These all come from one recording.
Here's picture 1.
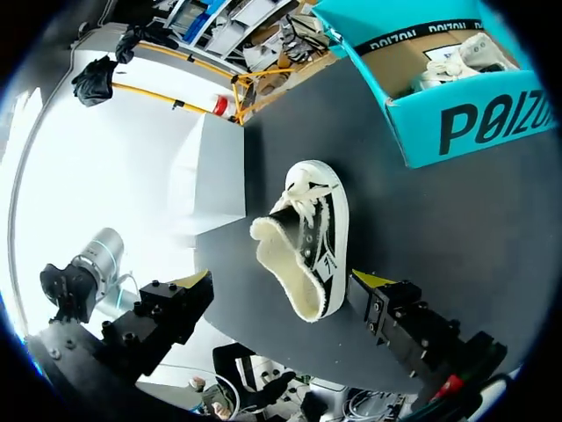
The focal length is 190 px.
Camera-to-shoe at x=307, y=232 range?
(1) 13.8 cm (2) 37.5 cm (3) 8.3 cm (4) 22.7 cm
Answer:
(4) 22.7 cm
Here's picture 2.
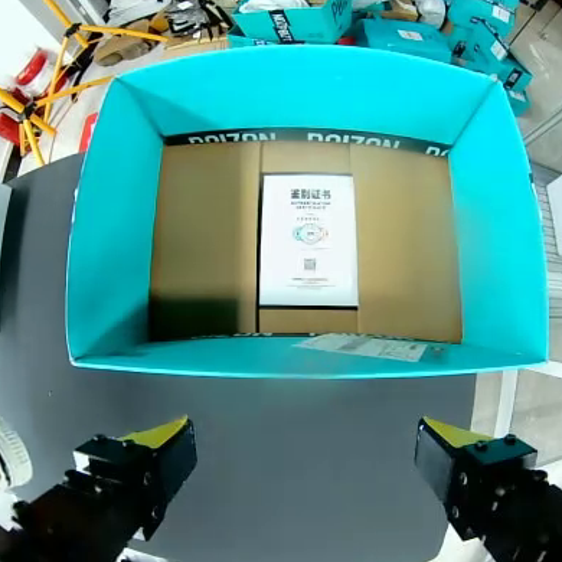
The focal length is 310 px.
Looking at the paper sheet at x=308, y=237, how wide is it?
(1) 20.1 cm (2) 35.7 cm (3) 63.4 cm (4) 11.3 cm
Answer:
(4) 11.3 cm
